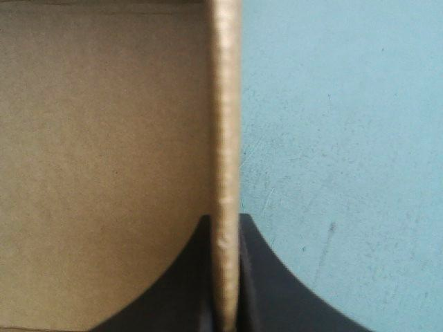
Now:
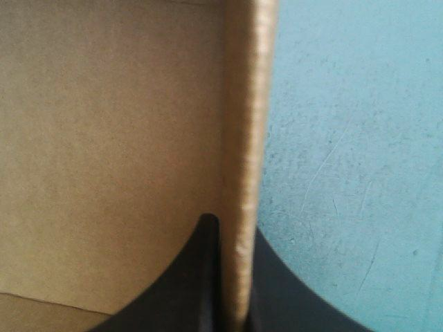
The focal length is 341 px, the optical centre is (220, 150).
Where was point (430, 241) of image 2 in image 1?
[317, 239]
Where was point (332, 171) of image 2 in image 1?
[243, 176]
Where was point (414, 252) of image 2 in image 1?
[304, 247]
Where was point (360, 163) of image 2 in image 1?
[265, 172]
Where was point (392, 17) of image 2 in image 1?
[301, 59]
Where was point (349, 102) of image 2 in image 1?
[261, 122]
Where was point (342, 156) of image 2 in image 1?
[251, 165]
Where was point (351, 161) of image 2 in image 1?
[259, 169]
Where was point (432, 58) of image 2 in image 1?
[329, 93]
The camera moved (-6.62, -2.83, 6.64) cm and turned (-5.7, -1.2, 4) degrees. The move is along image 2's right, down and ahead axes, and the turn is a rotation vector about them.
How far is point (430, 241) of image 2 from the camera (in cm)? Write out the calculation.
Same point in image 1: (317, 239)
Lens distortion: small
Corrected for the turn = (317, 239) rotated by (5.7, 1.2, -4) degrees = (328, 197)
Parallax in x = 328 - 430 = -102 px
Pixels from centre = 328 - 220 = 108 px
Depth = (focal length × move right - pixels from centre × move ahead) / parallax = (341 × (-6.62) - 108 × 6.64) / (-102) = (-2257.42 - 717.12) / (-102) = -2974.54 / (-102) = 29.2 cm
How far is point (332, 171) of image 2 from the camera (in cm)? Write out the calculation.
Same point in image 1: (243, 176)
Lens distortion: small
Corrected for the turn = (243, 176) rotated by (5.7, 1.2, -4) degrees = (251, 140)
Parallax in x = 251 - 332 = -81 px
Pixels from centre = 251 - 220 = 31 px
Depth = (focal length × move right - pixels from centre × move ahead) / parallax = (341 × (-6.62) - 31 × 6.64) / (-81) = (-2257.42 - 205.84) / (-81) = -2463.26 / (-81) = 30.4 cm
